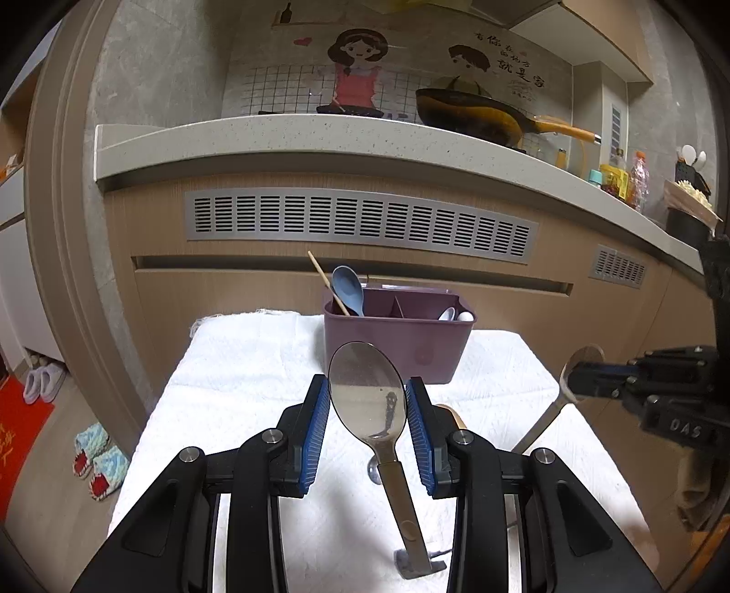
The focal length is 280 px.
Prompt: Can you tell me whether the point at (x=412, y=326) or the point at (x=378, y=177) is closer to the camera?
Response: Should be the point at (x=412, y=326).

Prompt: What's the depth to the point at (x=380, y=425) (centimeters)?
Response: Estimated at 11.3 centimeters.

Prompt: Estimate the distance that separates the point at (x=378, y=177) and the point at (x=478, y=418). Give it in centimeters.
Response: Roughly 34.6 centimeters in a straight line.

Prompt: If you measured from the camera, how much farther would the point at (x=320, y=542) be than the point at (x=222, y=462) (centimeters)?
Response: Looks like 10.5 centimeters.

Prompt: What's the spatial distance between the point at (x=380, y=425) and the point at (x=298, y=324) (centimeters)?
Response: That's roughly 34.6 centimeters.

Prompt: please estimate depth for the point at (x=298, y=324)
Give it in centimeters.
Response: 43.9 centimeters from the camera.

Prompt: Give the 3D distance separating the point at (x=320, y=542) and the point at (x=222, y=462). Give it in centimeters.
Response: Close to 18.1 centimeters.

